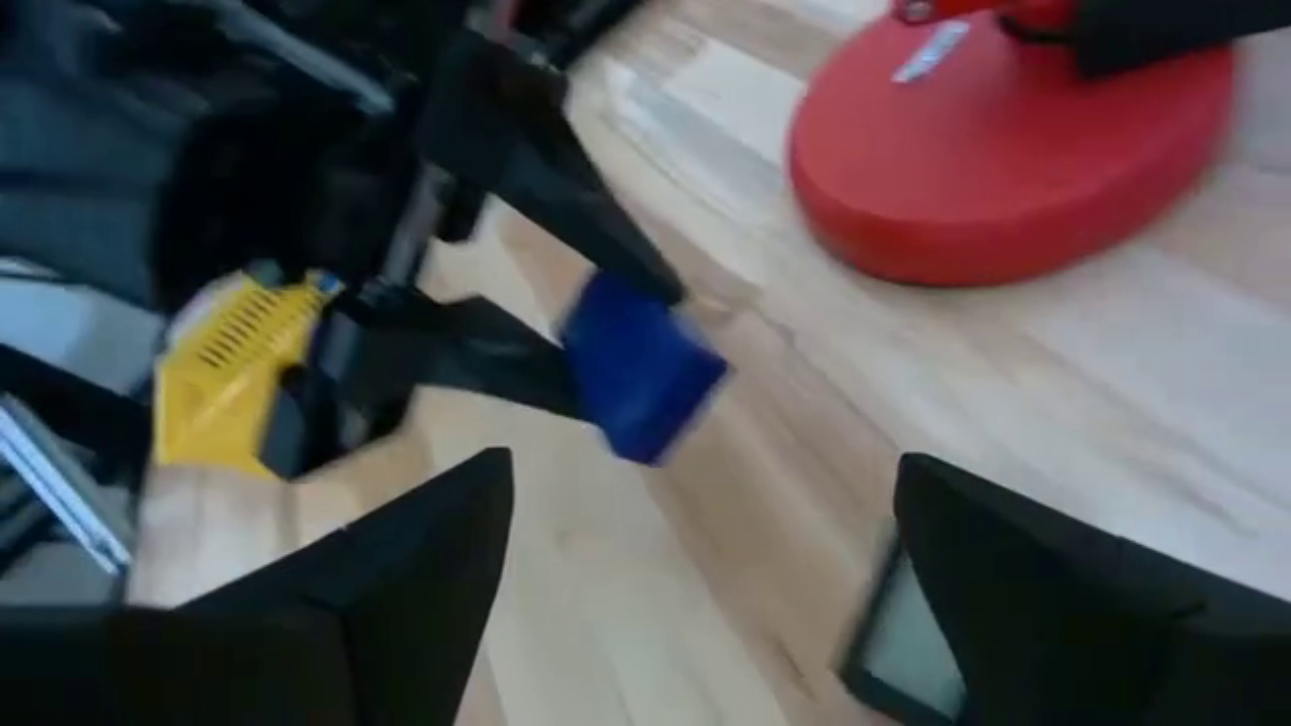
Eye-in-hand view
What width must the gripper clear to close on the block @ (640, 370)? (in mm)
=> The true width of the block @ (640, 370) is 36 mm.
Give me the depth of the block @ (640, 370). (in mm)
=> From the viewpoint of this photo, the block @ (640, 370) is 162 mm away.
